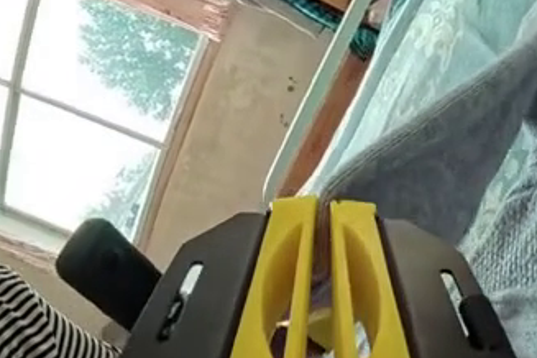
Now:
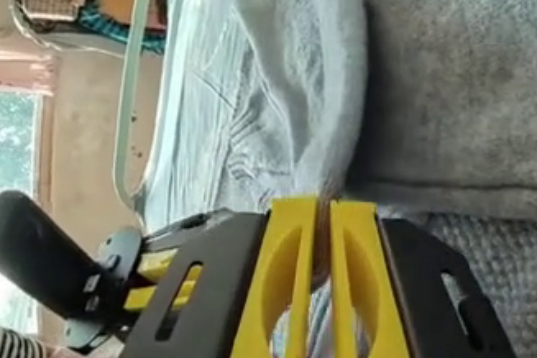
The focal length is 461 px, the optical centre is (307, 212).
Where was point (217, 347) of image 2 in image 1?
on the gripper
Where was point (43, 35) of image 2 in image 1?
out of view
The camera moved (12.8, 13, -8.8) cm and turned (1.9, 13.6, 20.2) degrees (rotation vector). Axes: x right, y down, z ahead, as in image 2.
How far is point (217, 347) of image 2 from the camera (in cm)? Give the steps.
In image 1: it moves with the camera, so can't triangulate
Depth by eye: about 7.8 cm
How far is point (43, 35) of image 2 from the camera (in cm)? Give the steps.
In image 1: out of view, so can't triangulate
Depth by eye: about 204.5 cm
